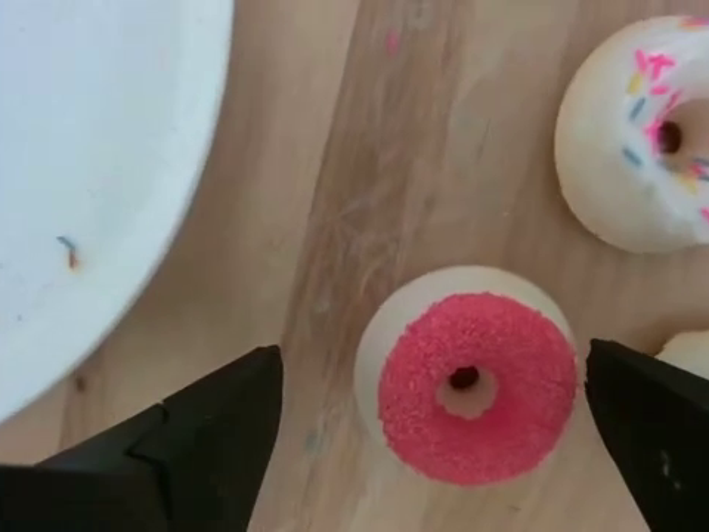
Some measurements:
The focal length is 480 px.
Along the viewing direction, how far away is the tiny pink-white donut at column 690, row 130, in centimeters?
approx. 10.0 cm
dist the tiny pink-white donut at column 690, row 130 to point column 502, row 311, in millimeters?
approx. 59 mm
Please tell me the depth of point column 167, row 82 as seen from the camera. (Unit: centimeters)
approx. 9.5 cm
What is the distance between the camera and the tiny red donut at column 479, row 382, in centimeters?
approx. 10.1 cm
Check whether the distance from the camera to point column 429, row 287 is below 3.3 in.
no
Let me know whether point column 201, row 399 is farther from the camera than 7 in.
no
